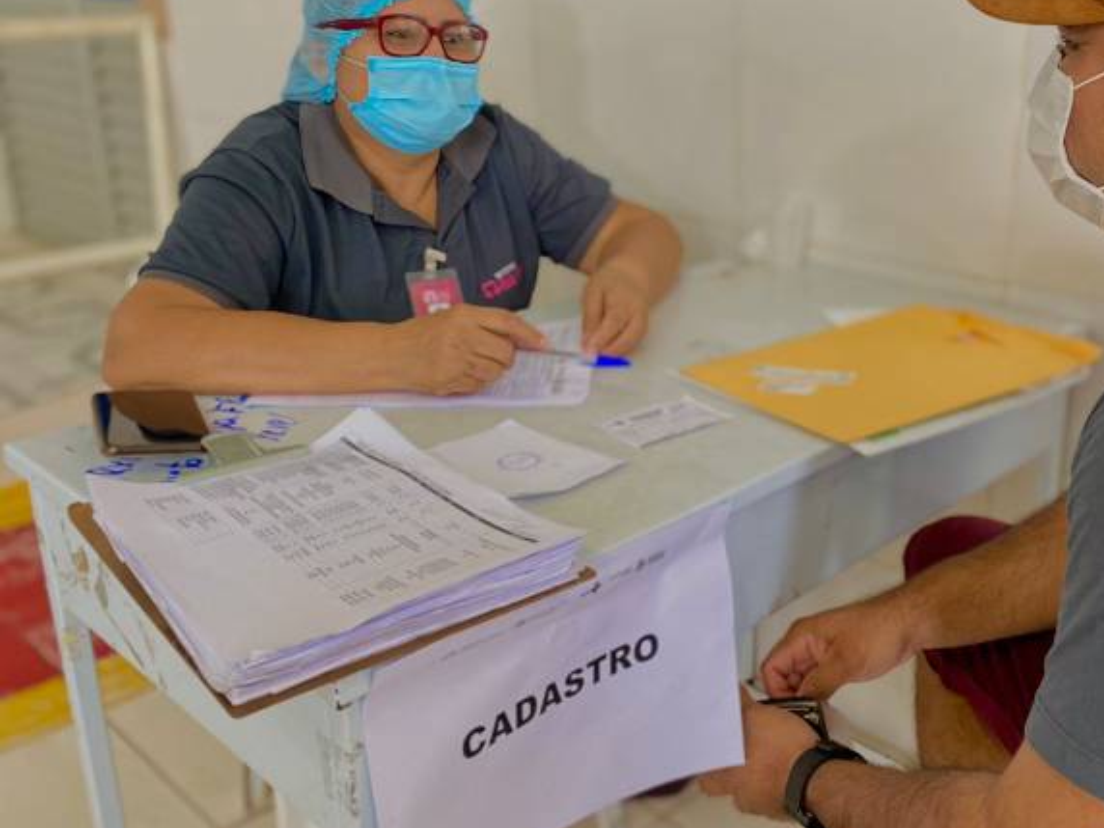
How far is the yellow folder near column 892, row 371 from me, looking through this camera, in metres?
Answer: Somewhere near 1.364 m.
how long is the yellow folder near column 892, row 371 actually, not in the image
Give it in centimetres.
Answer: 34.1 cm or so.
